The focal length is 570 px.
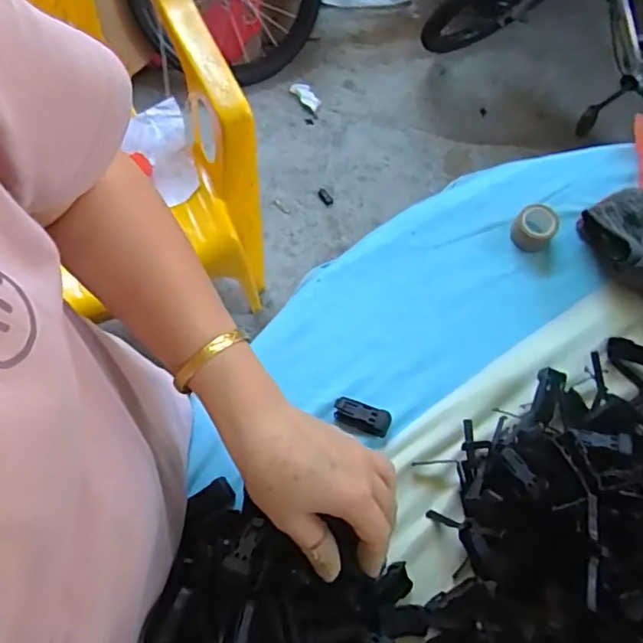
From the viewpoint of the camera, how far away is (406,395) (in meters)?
0.495

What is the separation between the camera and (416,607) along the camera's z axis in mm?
438

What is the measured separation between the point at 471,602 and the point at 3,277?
39.4 cm

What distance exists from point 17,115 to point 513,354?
0.427 m

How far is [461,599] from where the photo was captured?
1.425 ft

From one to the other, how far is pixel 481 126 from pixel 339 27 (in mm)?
546

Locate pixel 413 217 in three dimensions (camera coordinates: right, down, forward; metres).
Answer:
(0.089, -0.101, 0.552)

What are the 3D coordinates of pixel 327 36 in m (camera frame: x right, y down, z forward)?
(0.018, -0.888, 1.781)

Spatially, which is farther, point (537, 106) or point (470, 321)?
point (537, 106)

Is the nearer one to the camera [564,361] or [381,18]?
[564,361]

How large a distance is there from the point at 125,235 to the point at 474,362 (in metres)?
0.318

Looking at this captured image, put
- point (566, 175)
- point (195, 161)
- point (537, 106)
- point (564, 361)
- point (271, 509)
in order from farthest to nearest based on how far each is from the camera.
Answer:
point (537, 106) > point (195, 161) > point (566, 175) > point (564, 361) > point (271, 509)

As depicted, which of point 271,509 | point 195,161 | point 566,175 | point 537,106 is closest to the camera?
point 271,509

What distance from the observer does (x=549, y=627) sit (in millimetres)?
432

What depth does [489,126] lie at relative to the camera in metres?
1.728

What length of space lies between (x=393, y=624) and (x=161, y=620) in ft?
0.553

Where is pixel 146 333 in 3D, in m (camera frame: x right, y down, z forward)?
(-0.105, 0.007, 0.345)

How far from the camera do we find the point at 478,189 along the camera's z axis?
57.1 cm

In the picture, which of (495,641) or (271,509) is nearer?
(271,509)

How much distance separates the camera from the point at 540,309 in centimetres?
53.1

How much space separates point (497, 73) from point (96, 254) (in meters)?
1.656

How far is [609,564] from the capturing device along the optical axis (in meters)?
0.386

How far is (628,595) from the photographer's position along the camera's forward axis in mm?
378
